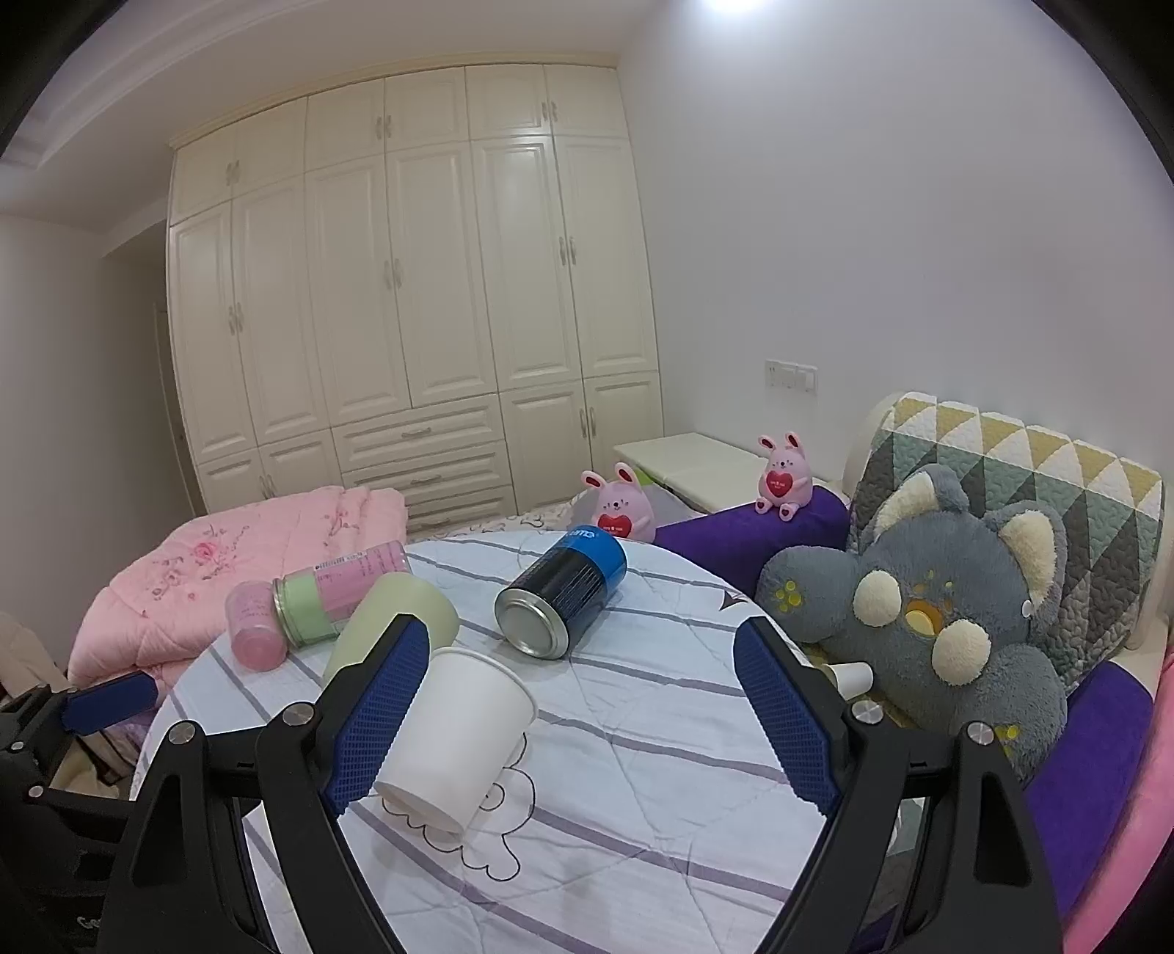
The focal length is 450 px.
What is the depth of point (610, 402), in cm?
210.2
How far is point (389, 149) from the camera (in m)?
1.430
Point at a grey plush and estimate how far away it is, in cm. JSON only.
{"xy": [805, 584], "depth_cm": 69.0}
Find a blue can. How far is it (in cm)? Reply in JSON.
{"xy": [548, 607], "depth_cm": 30.3}
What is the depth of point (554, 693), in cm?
28.8
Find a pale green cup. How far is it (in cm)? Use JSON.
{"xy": [397, 594], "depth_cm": 29.9}
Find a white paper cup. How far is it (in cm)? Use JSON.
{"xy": [470, 710], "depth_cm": 21.0}
